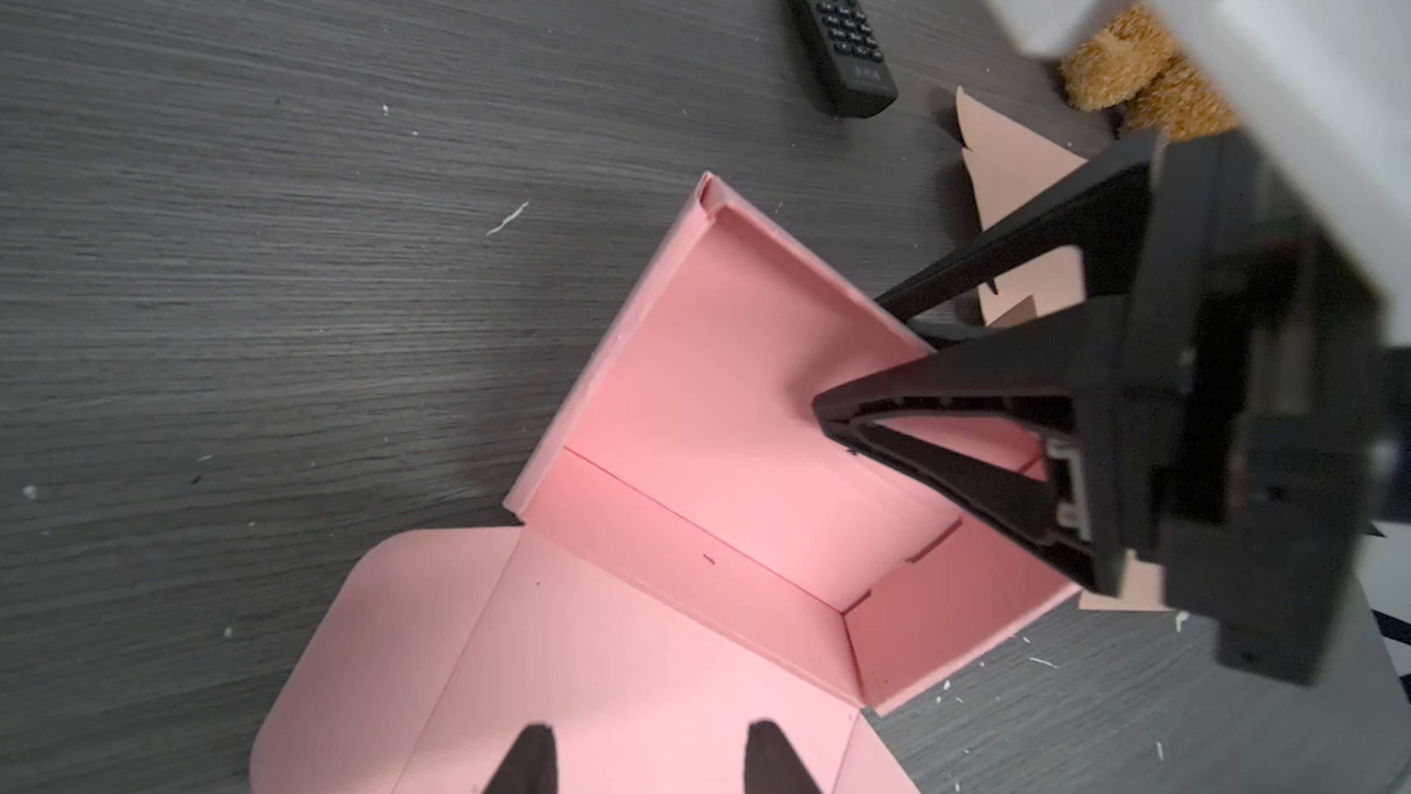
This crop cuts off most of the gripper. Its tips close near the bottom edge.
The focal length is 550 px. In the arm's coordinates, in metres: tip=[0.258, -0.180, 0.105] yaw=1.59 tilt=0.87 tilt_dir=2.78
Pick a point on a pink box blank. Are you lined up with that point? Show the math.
Pink box blank: at (726, 577)
Where the gripper would land if lowered vertically: (523, 705)
Offset right in the image ≈ 0.069 m
Offset up in the image ≈ 0.039 m
Image right, in the arm's axes = (cos(yaw), sin(yaw)) = (cos(1.59), sin(1.59)) = (-0.019, 1.000)
Image up, in the arm's axes = (-sin(yaw), cos(yaw)) = (-1.000, -0.019)
Move = offset right * image right + offset up * image up = 0.069 * (-0.019, 1.000) + 0.039 * (-1.000, -0.019) = (-0.040, 0.068) m
New position = tip + move = (0.258, -0.180) + (-0.040, 0.068) = (0.218, -0.112) m
Length of the move = sqrt((-0.040)^2 + 0.068^2) = 0.079 m
Lined up (within 0.02 m)? 0.079 >= 0.02, so no
